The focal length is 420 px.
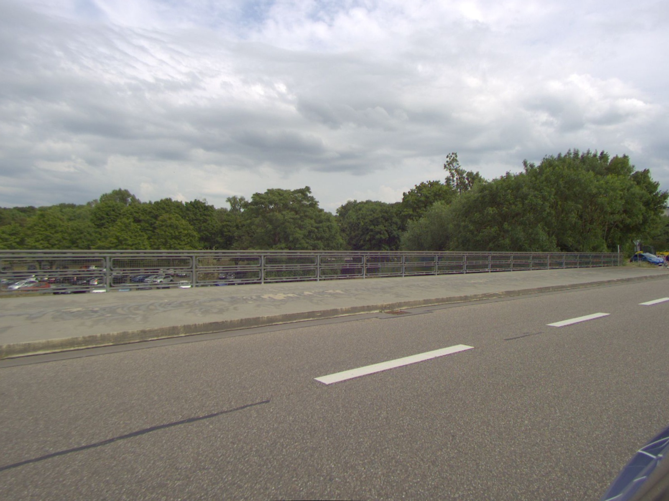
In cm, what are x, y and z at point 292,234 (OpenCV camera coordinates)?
(-607, -227, 5979)

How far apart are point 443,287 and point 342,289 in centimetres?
356

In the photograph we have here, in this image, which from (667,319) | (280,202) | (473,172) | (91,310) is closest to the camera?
(91,310)

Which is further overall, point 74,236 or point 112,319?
point 74,236

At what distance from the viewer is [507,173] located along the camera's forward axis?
30371 mm

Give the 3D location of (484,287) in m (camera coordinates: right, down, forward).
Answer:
(5.03, 1.21, 14.17)

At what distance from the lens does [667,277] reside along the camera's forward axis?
23621mm

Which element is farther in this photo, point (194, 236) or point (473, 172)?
point (194, 236)

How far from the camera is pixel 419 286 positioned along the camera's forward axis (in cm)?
1401

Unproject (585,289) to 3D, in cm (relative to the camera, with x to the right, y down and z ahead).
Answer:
(951, 143, 1616)

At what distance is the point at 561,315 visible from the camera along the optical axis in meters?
9.91

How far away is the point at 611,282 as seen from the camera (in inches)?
773

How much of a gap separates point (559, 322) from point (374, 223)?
231 feet

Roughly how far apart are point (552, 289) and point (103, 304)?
49.3 ft

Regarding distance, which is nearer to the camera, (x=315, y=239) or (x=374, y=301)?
(x=374, y=301)

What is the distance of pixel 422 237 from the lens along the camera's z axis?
1765 inches

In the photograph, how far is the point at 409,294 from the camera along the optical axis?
11.9 m

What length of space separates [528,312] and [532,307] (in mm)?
1168

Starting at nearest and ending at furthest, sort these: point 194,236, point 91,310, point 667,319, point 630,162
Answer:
point 91,310
point 667,319
point 630,162
point 194,236

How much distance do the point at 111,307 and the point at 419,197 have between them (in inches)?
2790

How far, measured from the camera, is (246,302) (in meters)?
9.63

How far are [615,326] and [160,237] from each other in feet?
239

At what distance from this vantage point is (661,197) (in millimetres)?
34347
